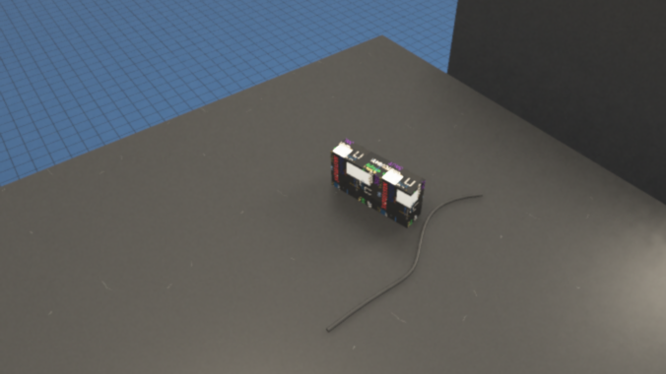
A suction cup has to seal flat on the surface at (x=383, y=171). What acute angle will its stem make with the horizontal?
approx. 89 degrees
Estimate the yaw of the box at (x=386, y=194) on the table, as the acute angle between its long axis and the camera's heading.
approx. 49 degrees
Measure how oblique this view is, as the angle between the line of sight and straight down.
approx. 44 degrees
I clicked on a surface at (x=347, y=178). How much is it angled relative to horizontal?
approx. 90 degrees
